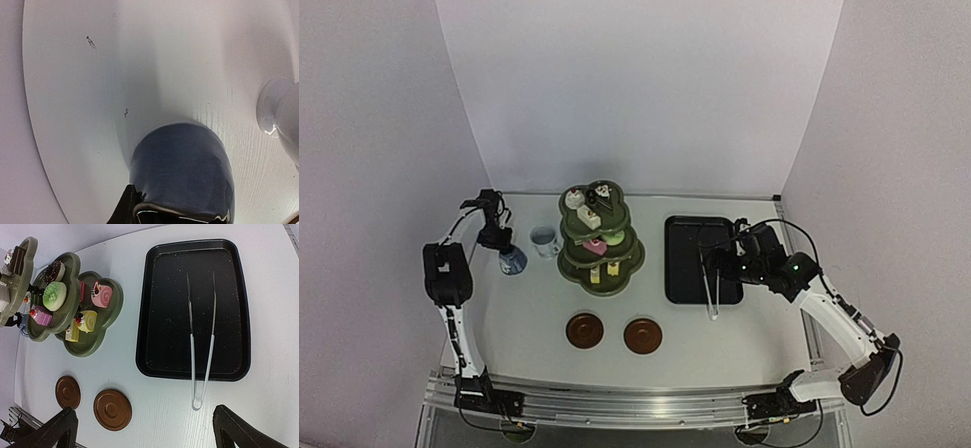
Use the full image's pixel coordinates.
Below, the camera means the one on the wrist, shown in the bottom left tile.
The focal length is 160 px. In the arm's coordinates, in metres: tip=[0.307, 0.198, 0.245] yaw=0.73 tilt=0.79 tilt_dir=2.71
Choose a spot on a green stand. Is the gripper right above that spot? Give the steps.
Green stand: pixel (117, 301)
Where the gripper would land: (189, 387)
Offset right in the image ≈ -0.168 m
Offset up in the image ≈ 0.222 m
Image right, in the arm's axes = (cos(yaw), sin(yaw)) = (cos(0.73), sin(0.73)) = (0.745, 0.667)
Image up, in the arm's axes = (-sin(yaw), cos(yaw)) = (-0.667, 0.745)
Move = offset right × image right + offset up × image up = -0.168 × (0.745, 0.667) + 0.222 × (-0.667, 0.745) = (-0.273, 0.053) m
New position = tip + move = (0.307, 0.198) + (-0.273, 0.053) = (0.034, 0.251) m
Distance to move = √((-0.273)² + 0.053²) = 0.278 m
Lined up (within 0.02 m)? 0.278 ≥ 0.02, so no
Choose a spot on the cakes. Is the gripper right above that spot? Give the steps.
Cakes: pixel (101, 294)
Where the gripper would land: (189, 387)
Offset right in the image ≈ -0.201 m
Offset up in the image ≈ 0.233 m
Image right, in the arm's axes = (cos(yaw), sin(yaw)) = (cos(0.73), sin(0.73)) = (0.745, 0.667)
Image up, in the arm's axes = (-sin(yaw), cos(yaw)) = (-0.667, 0.745)
Move = offset right × image right + offset up × image up = -0.201 × (0.745, 0.667) + 0.233 × (-0.667, 0.745) = (-0.305, 0.040) m
New position = tip + move = (0.307, 0.198) + (-0.305, 0.040) = (0.002, 0.238) m
Distance to move = √((-0.305)² + 0.040²) = 0.308 m
Lined up (within 0.02 m)? 0.308 ≥ 0.02, so no
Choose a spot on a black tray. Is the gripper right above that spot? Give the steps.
Black tray: pixel (167, 308)
Where the gripper would land: (189, 387)
Offset right in the image ≈ -0.038 m
Offset up in the image ≈ 0.182 m
Image right, in the arm's axes = (cos(yaw), sin(yaw)) = (cos(0.73), sin(0.73)) = (0.745, 0.667)
Image up, in the arm's axes = (-sin(yaw), cos(yaw)) = (-0.667, 0.745)
Move = offset right × image right + offset up × image up = -0.038 × (0.745, 0.667) + 0.182 × (-0.667, 0.745) = (-0.150, 0.110) m
New position = tip + move = (0.307, 0.198) + (-0.150, 0.110) = (0.157, 0.308) m
Distance to move = √((-0.150)² + 0.110²) = 0.186 m
Lined up (within 0.02 m)? 0.186 ≥ 0.02, so no
